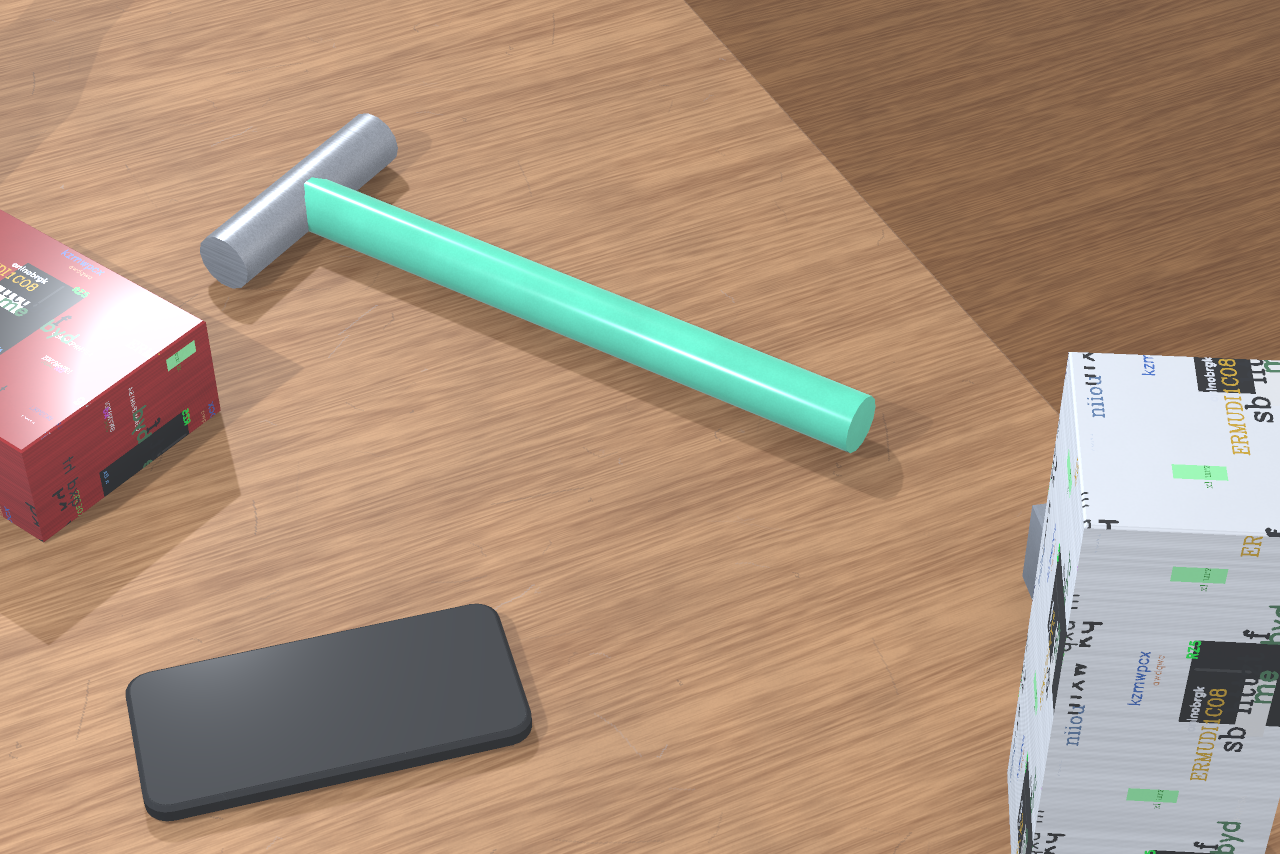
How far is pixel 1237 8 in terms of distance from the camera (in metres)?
2.865

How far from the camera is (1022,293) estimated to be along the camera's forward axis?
247.5 cm

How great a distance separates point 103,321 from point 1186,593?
479mm

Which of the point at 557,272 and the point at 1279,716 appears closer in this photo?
the point at 1279,716

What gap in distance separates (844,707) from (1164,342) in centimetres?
160.4

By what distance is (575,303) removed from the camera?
102.4 cm

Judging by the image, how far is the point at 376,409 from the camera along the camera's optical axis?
1.010 m

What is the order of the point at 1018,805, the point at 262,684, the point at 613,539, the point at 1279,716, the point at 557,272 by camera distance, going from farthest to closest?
the point at 557,272
the point at 613,539
the point at 262,684
the point at 1018,805
the point at 1279,716

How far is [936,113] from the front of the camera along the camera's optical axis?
2.711 metres

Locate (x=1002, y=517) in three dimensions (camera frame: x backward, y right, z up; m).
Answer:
(-0.960, 0.144, -0.036)

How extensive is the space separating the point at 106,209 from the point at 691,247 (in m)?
0.271

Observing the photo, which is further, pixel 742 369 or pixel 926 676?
pixel 742 369

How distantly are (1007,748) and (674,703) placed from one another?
0.122 m

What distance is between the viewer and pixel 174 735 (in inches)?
34.22

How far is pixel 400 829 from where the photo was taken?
847mm

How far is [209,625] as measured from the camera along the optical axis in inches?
36.22

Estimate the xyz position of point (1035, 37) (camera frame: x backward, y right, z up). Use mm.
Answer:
(-2823, 462, 455)
